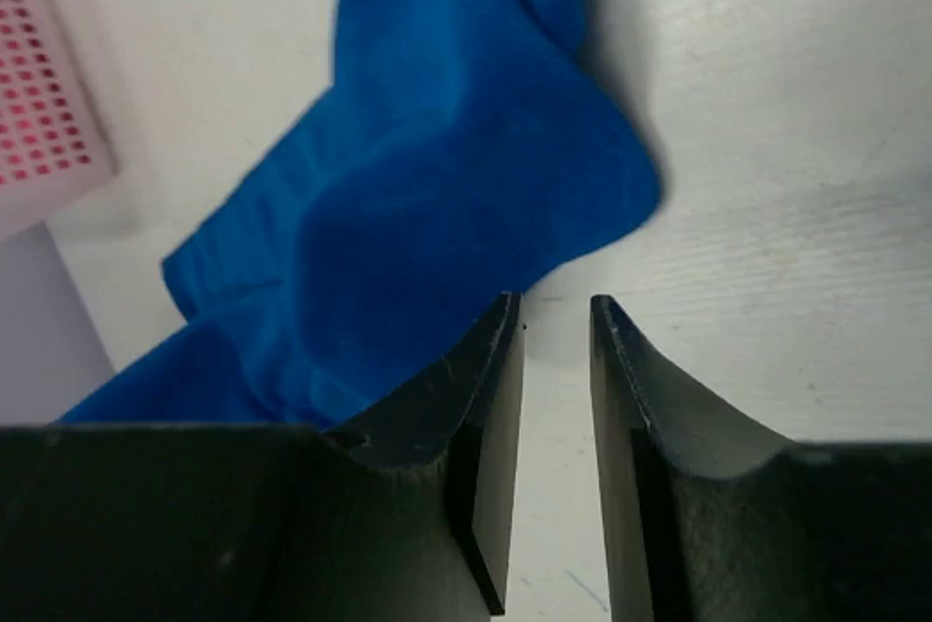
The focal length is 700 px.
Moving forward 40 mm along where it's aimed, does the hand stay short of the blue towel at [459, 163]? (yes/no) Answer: yes
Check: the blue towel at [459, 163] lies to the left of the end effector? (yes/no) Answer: yes
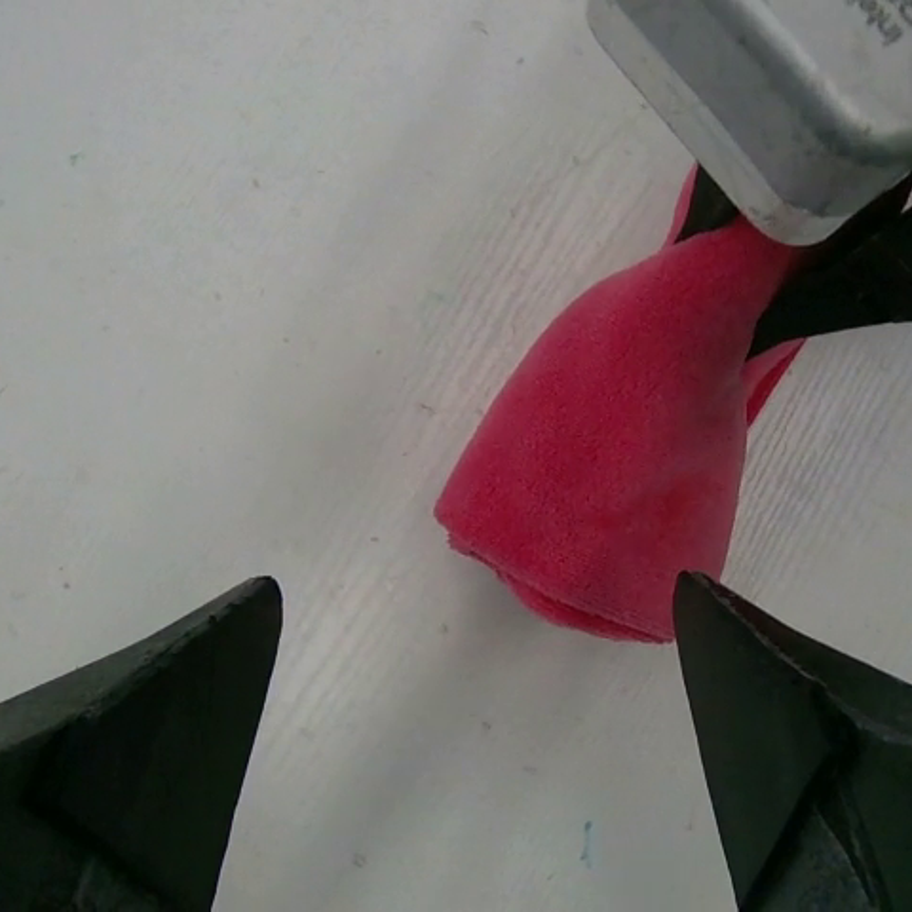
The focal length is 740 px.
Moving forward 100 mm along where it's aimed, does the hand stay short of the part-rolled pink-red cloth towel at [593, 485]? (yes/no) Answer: no
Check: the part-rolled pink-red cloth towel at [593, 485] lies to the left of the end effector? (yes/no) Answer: no
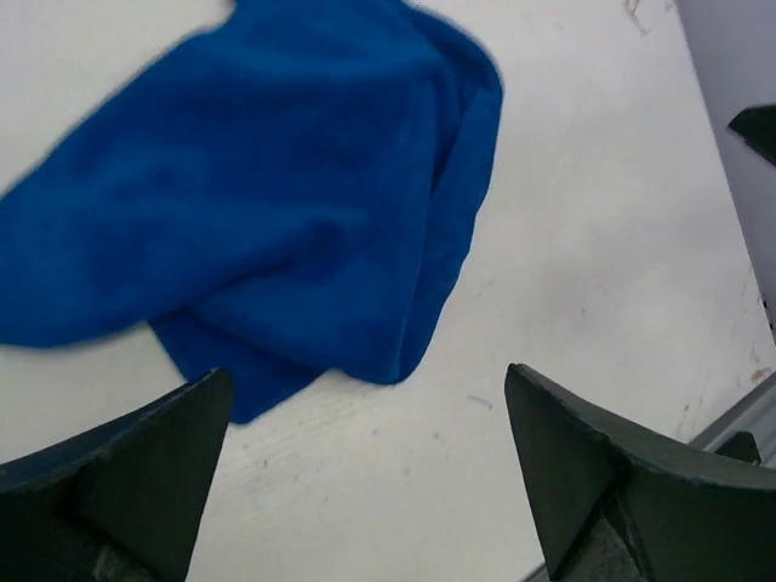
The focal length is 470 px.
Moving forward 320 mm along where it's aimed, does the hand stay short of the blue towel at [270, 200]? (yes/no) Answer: no
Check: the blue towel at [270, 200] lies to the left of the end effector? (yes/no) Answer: yes
